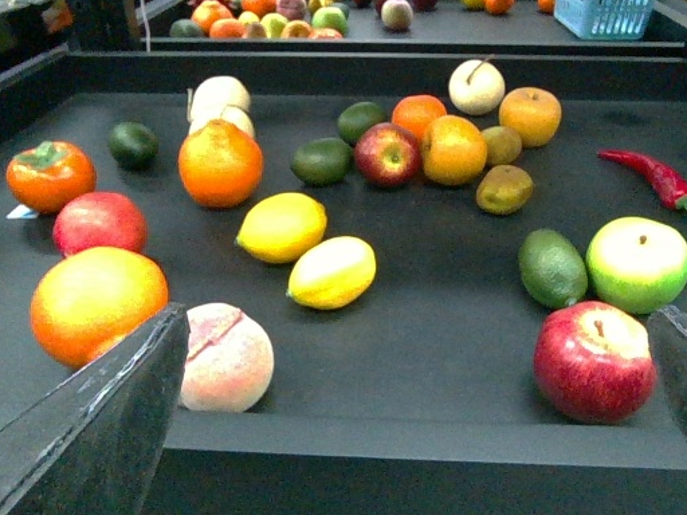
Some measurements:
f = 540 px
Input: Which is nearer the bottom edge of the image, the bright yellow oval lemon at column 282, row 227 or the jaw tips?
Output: The jaw tips are nearer the bottom of the image than the bright yellow oval lemon at column 282, row 227.
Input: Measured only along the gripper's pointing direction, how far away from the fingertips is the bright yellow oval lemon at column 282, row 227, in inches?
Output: Roughly 14.5in ahead of the tips.
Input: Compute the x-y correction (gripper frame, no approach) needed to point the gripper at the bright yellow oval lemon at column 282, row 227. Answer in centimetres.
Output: To center the bright yellow oval lemon at column 282, row 227 on the tool axis, the gripper moves 9.6cm to the left and 21.2cm down.
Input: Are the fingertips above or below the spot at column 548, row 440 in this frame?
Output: The fingertips appear above the spot at column 548, row 440 in the frame.
